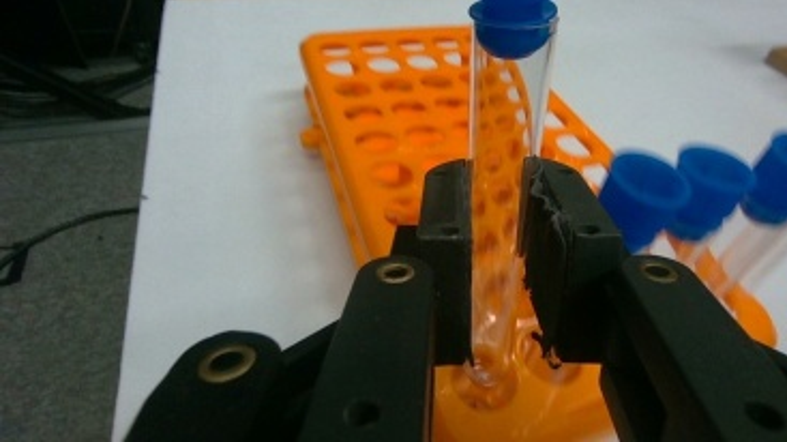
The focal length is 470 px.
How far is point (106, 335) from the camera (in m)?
0.80
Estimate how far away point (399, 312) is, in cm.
6.3
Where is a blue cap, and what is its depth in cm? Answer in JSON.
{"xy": [646, 192], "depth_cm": 8.6}
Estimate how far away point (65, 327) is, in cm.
80.2
